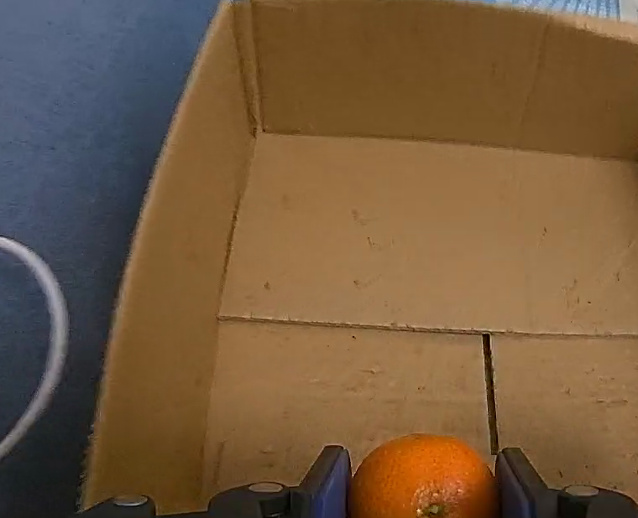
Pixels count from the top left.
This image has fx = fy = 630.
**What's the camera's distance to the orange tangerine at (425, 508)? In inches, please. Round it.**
about 5 in

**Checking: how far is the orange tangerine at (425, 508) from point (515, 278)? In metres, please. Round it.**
about 0.22 m

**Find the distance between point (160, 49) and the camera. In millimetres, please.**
about 336 mm

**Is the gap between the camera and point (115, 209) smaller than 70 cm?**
yep

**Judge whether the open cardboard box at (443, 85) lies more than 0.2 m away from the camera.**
yep

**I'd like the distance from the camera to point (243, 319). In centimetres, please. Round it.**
about 31 cm

